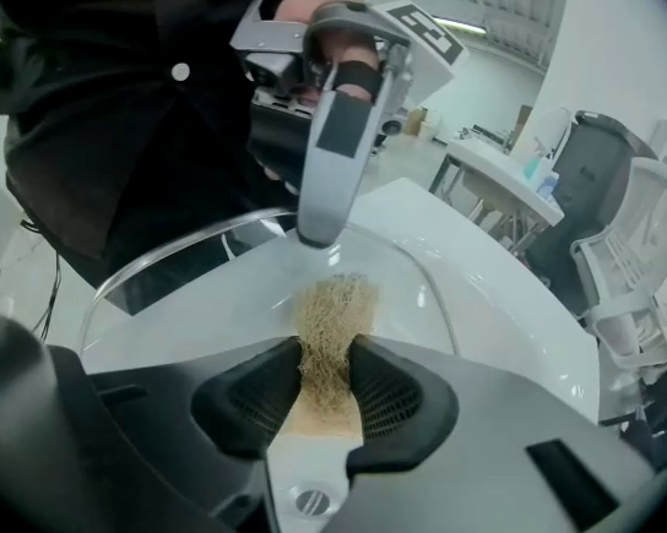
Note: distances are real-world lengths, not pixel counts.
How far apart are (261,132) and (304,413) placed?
0.20 m

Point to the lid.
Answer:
(158,256)

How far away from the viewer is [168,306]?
9.8 centimetres

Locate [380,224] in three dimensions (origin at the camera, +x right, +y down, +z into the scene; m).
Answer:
(0.048, -0.042, 0.181)

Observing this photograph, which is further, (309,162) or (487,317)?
(487,317)

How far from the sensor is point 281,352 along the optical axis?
0.09 m

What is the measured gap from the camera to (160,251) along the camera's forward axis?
69 mm

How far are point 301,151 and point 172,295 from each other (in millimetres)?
133

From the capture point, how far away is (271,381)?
3.08 inches

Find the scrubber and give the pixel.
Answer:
(332, 321)

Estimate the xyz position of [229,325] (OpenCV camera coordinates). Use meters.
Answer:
(-0.064, 0.038, 0.105)

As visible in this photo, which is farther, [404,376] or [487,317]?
[487,317]

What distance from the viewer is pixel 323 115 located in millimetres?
66

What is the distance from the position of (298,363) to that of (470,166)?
736 mm

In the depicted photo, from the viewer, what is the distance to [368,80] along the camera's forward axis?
0.207ft

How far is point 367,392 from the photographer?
0.09 m

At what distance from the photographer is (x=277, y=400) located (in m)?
0.08

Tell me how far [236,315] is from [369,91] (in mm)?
147

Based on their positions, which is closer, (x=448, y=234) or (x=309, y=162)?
(x=309, y=162)
